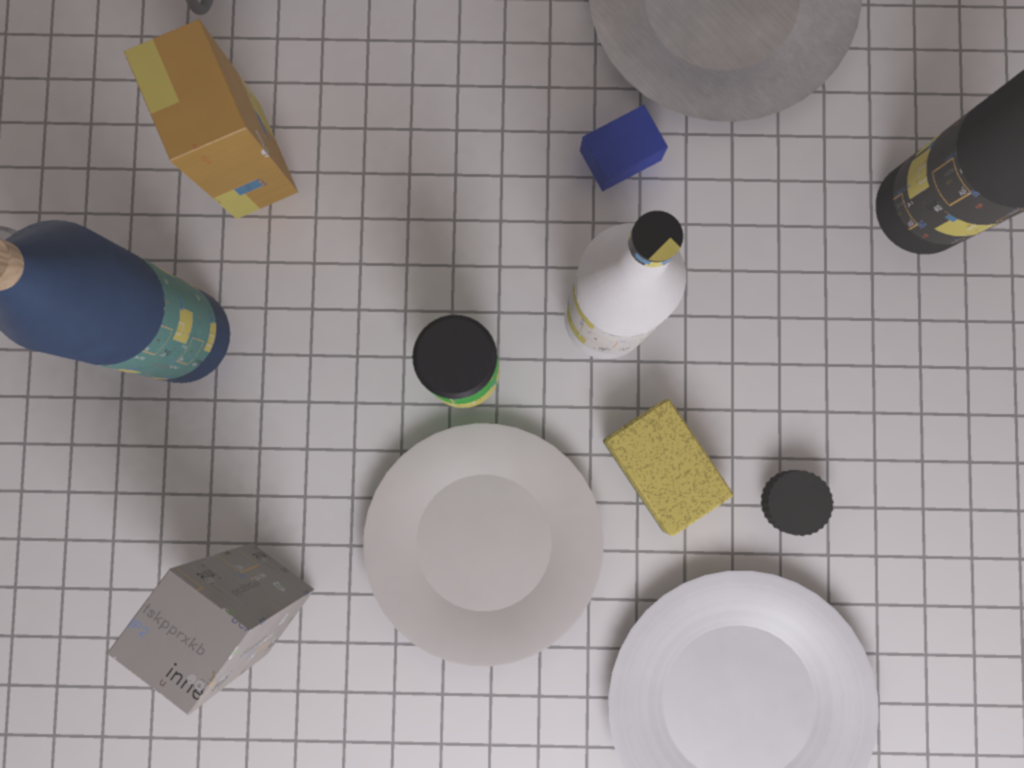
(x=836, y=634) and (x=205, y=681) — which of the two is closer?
(x=205, y=681)

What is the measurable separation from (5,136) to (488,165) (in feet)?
1.470

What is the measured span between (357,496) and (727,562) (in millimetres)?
334

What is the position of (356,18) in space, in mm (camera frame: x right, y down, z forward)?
(-145, -342, 853)

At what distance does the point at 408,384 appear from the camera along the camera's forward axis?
2.702 feet

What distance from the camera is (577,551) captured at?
799 mm

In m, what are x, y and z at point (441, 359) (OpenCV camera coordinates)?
(-0.054, -0.019, 0.703)

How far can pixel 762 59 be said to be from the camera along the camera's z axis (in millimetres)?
844

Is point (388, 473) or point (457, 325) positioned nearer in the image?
point (457, 325)

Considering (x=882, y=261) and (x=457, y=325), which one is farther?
(x=882, y=261)

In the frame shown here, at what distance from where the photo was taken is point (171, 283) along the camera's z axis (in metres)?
0.702

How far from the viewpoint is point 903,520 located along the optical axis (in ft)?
2.663

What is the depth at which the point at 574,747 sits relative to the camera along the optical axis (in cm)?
79.6

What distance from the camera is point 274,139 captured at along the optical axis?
833mm

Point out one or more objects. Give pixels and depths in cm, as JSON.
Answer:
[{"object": "cap", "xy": [797, 502], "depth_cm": 78.8}, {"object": "block", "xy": [623, 147], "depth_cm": 80.2}]

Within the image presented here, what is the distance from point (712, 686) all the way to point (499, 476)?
260 millimetres

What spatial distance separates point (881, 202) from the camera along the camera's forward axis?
822mm

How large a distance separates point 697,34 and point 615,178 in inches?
6.48
